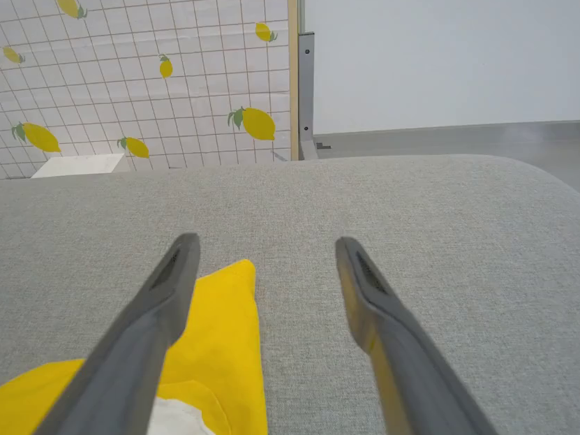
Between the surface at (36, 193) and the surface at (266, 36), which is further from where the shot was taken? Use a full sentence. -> In terms of distance to the camera, between the surface at (266, 36) and the surface at (36, 193) the larger belongs to the surface at (266, 36).
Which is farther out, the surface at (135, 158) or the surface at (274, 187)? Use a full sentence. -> Of the surface at (135, 158) and the surface at (274, 187), the one sitting further away is the surface at (135, 158).
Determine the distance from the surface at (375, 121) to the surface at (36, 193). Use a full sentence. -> The Euclidean distance from the surface at (375, 121) to the surface at (36, 193) measures 36.0 inches.
